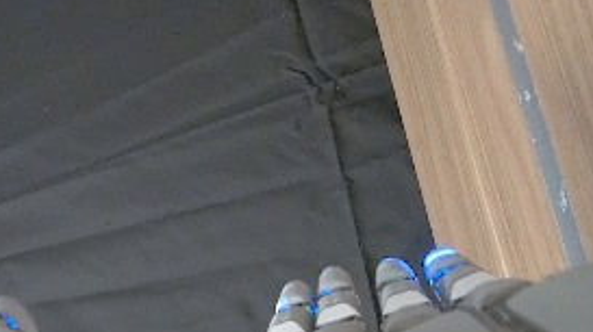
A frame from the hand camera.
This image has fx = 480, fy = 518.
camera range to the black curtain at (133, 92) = 27.9 inches.
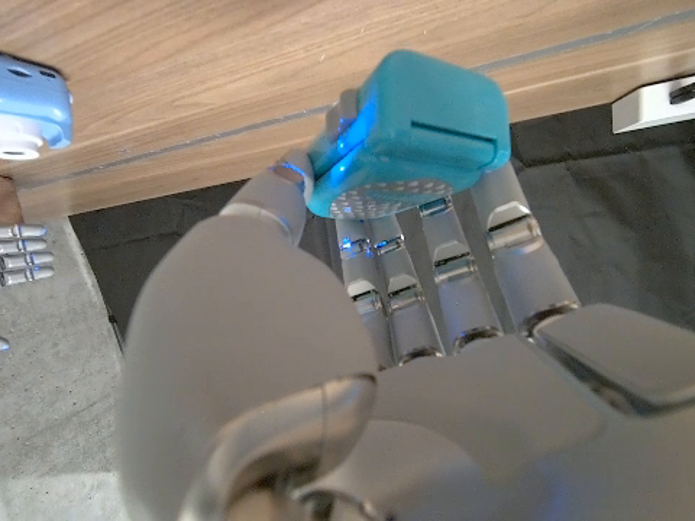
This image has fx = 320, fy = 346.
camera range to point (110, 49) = 8.5 inches.
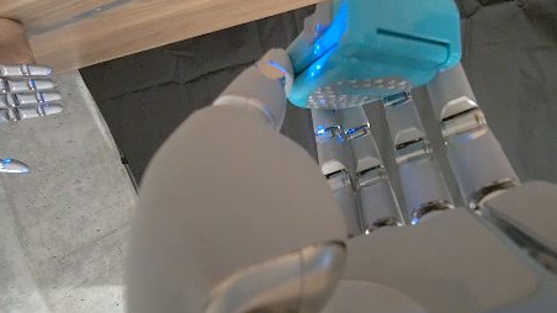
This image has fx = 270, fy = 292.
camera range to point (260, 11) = 23.5 inches.
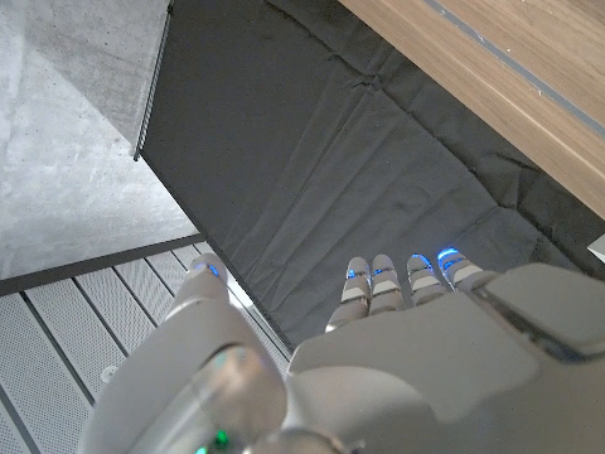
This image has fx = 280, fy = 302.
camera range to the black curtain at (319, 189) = 33.1 inches.
